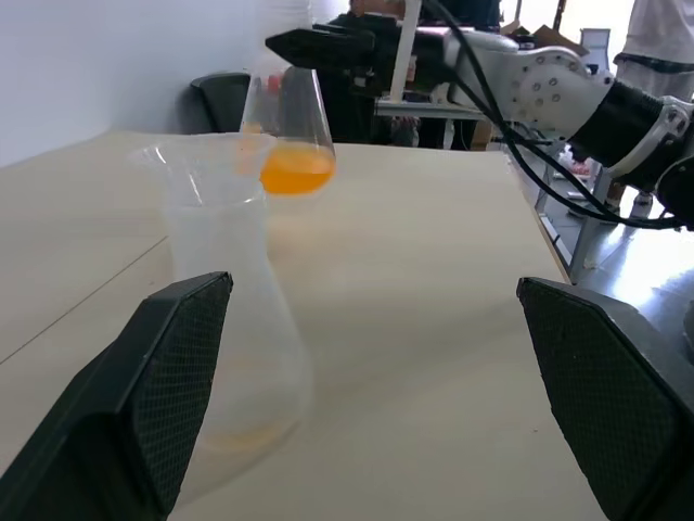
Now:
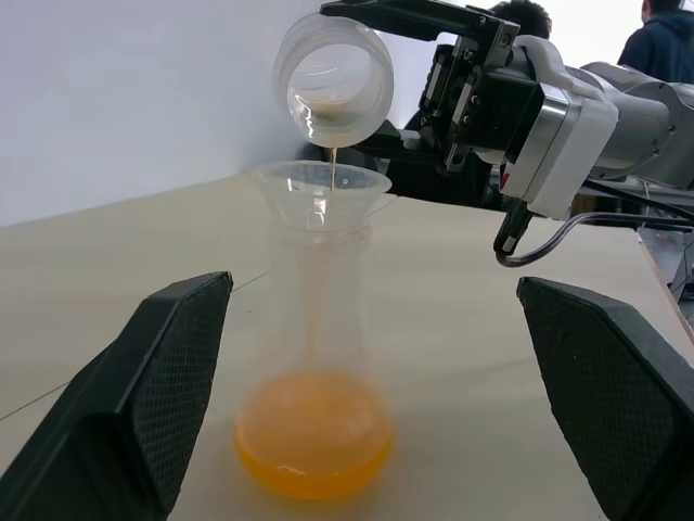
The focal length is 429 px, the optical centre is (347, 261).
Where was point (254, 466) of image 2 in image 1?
hidden
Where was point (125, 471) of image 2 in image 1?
on the gripper
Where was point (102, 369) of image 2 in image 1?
on the gripper
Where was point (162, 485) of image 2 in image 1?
on the gripper
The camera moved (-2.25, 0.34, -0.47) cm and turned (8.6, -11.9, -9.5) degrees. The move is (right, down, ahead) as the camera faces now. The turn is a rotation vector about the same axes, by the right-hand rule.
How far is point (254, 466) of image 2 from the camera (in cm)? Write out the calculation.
Match in image 1: hidden, so can't triangulate
Estimated depth ≈ 22.6 cm
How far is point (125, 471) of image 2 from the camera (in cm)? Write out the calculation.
Match in image 1: it moves with the camera, so can't triangulate
Estimated depth ≈ 6.0 cm
